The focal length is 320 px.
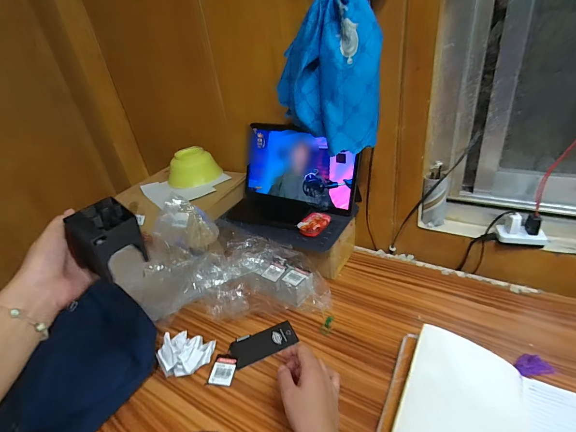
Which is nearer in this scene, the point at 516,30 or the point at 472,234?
the point at 516,30

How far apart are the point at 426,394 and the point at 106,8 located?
1.118 m

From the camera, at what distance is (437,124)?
58.7 centimetres

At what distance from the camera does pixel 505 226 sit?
0.576 m

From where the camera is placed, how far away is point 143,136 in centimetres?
103.6

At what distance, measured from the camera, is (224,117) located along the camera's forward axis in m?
0.786

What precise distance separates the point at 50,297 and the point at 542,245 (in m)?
0.716

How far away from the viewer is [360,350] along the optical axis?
0.508 metres

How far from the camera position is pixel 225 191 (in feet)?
2.406

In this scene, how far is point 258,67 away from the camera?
668 millimetres

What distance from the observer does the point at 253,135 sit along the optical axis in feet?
2.395

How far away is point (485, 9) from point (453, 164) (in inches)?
9.87

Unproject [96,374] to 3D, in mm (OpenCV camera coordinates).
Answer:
(-281, 232, 466)

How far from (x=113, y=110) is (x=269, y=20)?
590 millimetres

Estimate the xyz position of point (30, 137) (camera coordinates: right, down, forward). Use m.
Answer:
(-0.711, -0.217, 0.878)

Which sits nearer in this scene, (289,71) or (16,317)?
(16,317)

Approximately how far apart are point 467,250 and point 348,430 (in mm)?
405

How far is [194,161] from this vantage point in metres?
0.778

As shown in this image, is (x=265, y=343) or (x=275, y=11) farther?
(x=275, y=11)

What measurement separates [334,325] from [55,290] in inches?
16.04

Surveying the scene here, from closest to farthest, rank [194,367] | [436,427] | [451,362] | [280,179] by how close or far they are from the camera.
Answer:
[436,427]
[451,362]
[194,367]
[280,179]

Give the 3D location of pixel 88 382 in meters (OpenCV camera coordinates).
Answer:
(-0.287, 0.240, 0.458)

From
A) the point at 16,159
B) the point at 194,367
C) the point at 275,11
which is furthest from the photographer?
the point at 16,159
